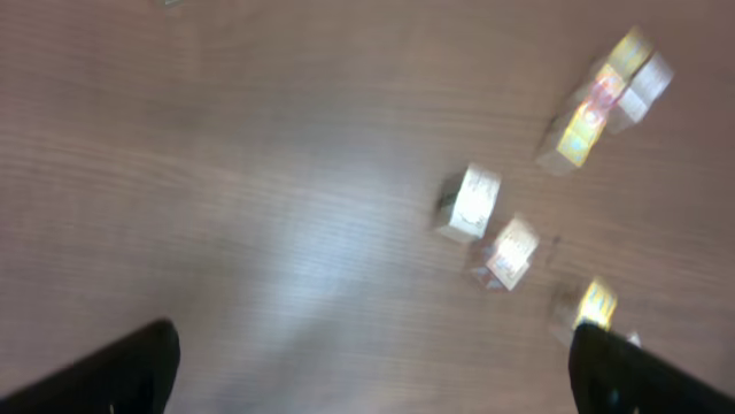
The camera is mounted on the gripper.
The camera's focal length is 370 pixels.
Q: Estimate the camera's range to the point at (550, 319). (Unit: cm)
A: around 33 cm
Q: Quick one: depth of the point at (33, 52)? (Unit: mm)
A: around 254 mm
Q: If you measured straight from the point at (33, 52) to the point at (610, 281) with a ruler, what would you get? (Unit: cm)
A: around 51 cm
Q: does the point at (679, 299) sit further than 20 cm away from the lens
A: yes
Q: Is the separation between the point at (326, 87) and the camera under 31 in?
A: yes
